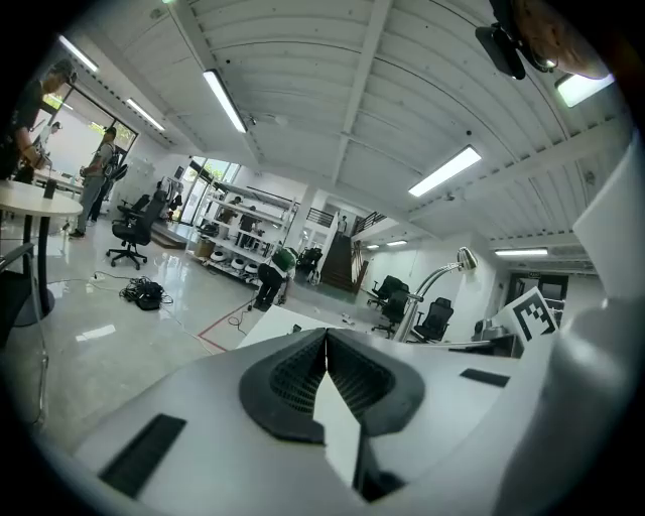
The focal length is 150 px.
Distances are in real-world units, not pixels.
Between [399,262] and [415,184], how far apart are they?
10.590 feet

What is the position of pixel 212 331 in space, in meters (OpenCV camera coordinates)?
(-1.076, 0.743, 1.189)

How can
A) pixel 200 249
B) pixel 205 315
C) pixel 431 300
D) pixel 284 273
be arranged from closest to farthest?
pixel 205 315
pixel 284 273
pixel 200 249
pixel 431 300

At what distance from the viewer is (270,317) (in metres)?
0.488

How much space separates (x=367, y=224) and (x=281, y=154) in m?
2.918

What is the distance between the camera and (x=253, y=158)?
304.8 cm

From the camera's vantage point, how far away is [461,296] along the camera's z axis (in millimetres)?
2286

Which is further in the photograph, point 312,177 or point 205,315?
point 312,177

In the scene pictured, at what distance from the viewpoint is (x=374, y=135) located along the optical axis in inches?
65.21

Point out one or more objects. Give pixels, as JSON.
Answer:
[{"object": "lamp", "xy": [466, 259]}]

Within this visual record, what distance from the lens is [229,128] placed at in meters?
2.128

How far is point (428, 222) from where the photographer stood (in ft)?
10.102

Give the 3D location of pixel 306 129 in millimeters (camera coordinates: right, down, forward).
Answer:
(-244, -1920, 1918)

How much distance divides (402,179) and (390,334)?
290.3 centimetres

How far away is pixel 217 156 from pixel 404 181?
4363 millimetres

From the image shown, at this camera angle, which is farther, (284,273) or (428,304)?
(428,304)

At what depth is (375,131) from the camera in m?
1.587

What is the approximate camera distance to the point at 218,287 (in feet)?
6.783
